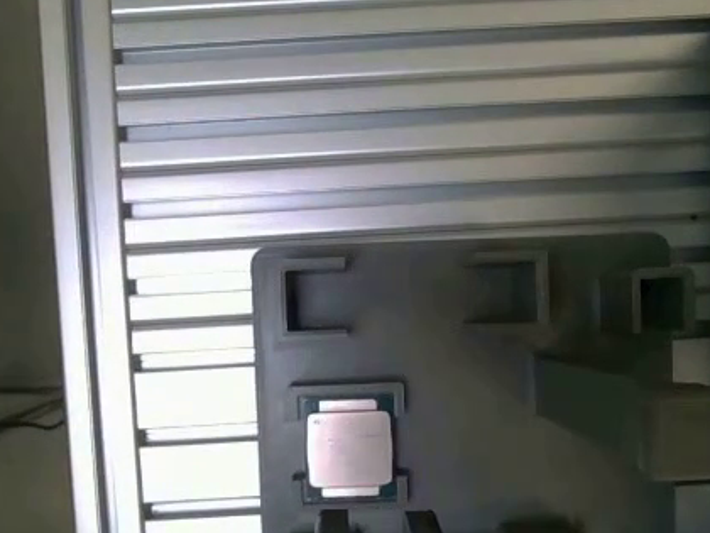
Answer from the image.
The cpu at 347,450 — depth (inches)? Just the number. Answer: 12.5
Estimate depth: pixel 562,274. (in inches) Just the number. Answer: 13.5
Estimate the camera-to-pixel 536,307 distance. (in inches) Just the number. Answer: 12.1
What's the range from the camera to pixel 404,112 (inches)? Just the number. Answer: 13.8
